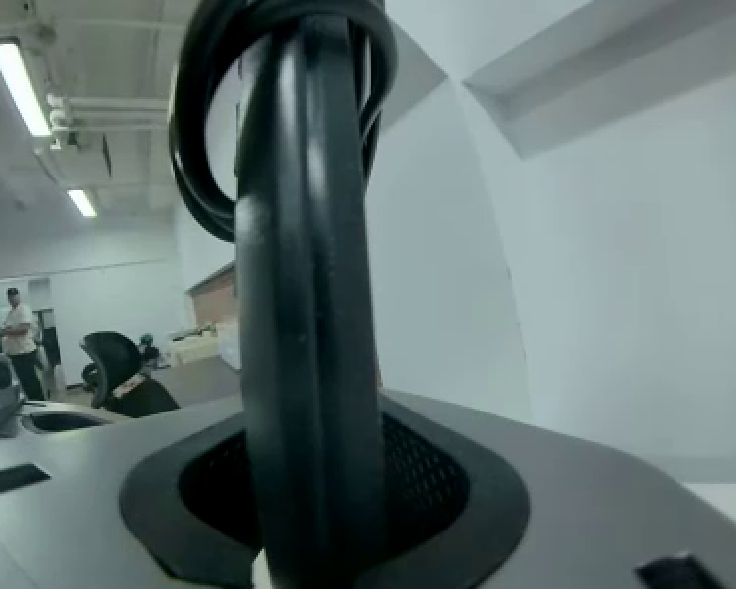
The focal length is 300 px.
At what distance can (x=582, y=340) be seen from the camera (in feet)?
1.911

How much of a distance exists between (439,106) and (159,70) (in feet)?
8.408

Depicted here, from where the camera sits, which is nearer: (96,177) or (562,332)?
(562,332)

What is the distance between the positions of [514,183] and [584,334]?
1.151ft

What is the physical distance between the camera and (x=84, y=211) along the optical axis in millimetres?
3165

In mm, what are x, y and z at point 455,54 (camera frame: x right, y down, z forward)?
(179, -450, 450)

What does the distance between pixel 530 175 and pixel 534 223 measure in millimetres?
107

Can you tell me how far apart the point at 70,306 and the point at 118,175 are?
250.9cm

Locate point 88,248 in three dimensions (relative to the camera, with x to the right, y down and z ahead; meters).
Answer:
(-4.509, -0.540, 3.662)

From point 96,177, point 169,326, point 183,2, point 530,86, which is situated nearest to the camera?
point 530,86

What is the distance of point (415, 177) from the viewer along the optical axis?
1.918ft

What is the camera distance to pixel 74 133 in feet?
5.501

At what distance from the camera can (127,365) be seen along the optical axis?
76.2cm

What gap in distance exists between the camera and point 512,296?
49.1 cm

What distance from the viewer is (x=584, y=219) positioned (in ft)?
1.704

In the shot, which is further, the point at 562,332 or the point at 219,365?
the point at 219,365

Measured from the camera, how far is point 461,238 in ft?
1.777

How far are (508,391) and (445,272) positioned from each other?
0.254 metres

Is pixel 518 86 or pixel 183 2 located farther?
pixel 183 2

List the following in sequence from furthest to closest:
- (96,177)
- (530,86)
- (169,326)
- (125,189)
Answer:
(169,326)
(125,189)
(96,177)
(530,86)

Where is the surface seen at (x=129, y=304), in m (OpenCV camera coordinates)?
(-3.875, 0.313, 4.122)

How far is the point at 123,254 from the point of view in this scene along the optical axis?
13.198 feet

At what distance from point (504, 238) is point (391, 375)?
47.5 centimetres
